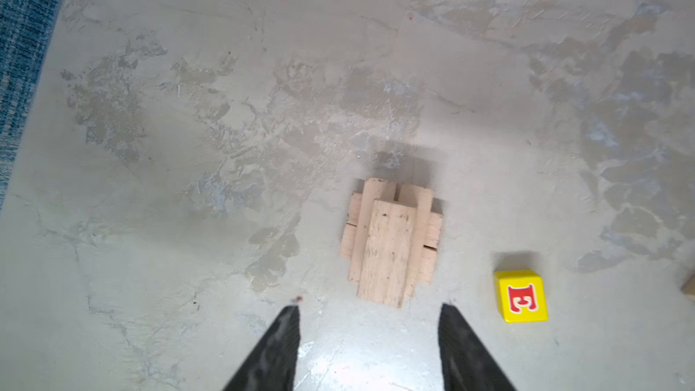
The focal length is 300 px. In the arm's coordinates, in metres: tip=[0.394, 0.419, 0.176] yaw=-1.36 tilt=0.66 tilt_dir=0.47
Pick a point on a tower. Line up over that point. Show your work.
Tower: at (386, 245)
Going straight down, the gripper lands at: (396, 268)
Offset right in the image: about -0.006 m
Offset up in the image: about 0.012 m
Image right, in the arm's axes = (cos(yaw), sin(yaw)) = (cos(-1.36), sin(-1.36)) = (0.209, -0.978)
Image up, in the arm's axes = (-sin(yaw), cos(yaw)) = (0.978, 0.209)
Move = offset right * image right + offset up * image up = -0.006 * (0.209, -0.978) + 0.012 * (0.978, 0.209) = (0.010, 0.008) m
Goal = tip + move = (0.394, 0.419) + (0.010, 0.008) = (0.404, 0.427) m
Length of the move = sqrt(0.010^2 + 0.008^2) = 0.013 m
Lined up to begin with (within 0.02 m)? 0.013 < 0.02, so yes
